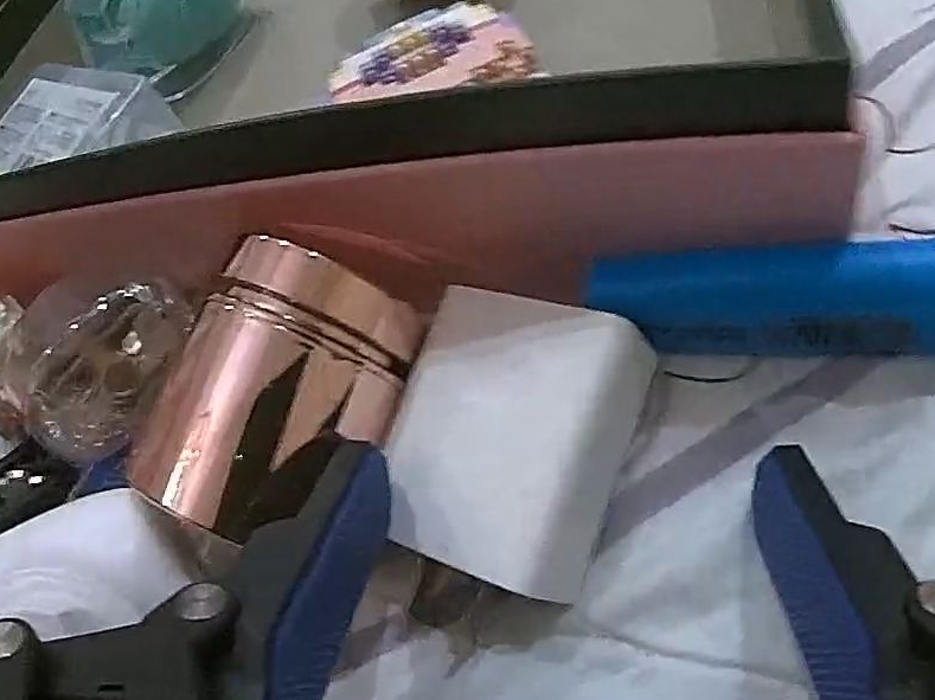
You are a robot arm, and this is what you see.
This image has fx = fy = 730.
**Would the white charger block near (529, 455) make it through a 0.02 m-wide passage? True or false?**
False

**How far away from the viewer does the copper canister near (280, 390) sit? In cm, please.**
The camera is 11.5 cm from the copper canister near (280, 390).

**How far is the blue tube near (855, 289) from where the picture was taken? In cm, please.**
Its depth is about 12.3 cm.

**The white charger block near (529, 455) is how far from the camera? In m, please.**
About 0.118 m.

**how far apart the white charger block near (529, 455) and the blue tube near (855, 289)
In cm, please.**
About 6.4 cm.

